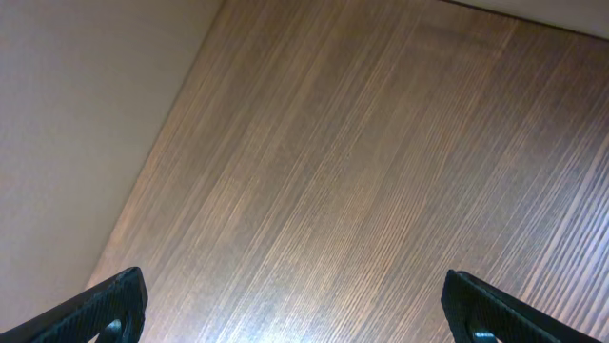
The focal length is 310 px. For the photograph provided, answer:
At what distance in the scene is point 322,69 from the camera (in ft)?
1.356

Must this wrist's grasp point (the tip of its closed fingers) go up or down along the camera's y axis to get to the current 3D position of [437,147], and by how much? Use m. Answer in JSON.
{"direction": "up", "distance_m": 0.061}

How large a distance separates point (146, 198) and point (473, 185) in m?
0.448

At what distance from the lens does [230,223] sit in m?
0.421

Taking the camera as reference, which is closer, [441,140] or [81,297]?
[81,297]

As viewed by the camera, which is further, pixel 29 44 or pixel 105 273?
pixel 105 273

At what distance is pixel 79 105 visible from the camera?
0.355 meters

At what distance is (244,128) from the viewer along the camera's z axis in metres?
0.437

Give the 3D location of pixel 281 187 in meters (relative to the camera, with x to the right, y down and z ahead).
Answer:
(-0.027, 0.022, 0.406)

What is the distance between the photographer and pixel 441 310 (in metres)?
0.328

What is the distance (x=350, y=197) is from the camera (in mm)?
376

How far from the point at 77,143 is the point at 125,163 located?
0.081m

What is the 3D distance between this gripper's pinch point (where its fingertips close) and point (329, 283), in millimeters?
293

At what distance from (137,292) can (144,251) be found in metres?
0.423

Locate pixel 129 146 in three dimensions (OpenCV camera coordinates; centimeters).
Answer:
(-24.8, -3.5, 44.3)

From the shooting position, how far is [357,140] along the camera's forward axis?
38.4cm

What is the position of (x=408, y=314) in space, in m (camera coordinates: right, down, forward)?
(0.118, 0.159, 0.337)

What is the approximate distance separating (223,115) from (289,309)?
279 mm

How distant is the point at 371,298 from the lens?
1.154ft

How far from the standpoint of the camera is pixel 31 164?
0.336 m

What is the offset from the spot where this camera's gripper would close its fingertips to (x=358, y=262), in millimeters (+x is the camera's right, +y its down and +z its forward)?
(67, 73, 267)

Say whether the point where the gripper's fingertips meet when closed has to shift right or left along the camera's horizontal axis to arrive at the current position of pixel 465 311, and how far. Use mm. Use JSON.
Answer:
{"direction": "right", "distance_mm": 45}

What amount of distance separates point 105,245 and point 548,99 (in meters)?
0.623

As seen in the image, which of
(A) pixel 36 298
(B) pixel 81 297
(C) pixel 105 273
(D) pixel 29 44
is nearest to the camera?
(B) pixel 81 297

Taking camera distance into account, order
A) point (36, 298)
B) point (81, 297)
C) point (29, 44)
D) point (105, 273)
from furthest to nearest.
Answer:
point (105, 273) → point (36, 298) → point (29, 44) → point (81, 297)

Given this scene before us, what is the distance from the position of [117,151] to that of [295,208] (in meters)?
0.263
